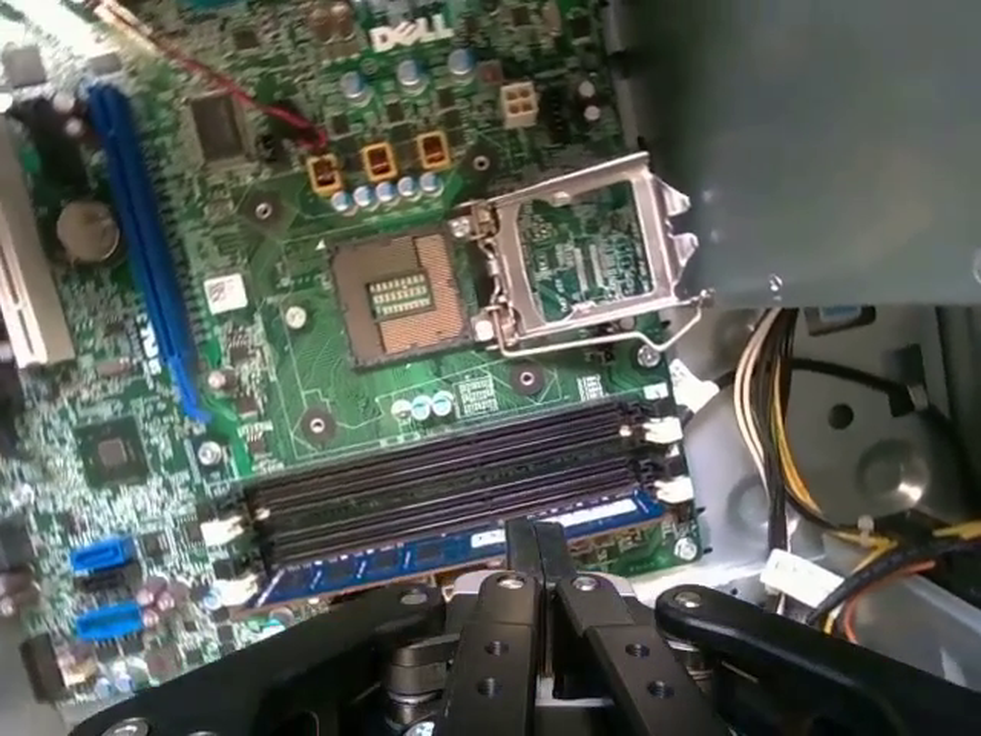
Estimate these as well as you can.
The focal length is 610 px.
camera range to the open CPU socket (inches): 8
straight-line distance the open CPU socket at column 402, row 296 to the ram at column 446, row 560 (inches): 3
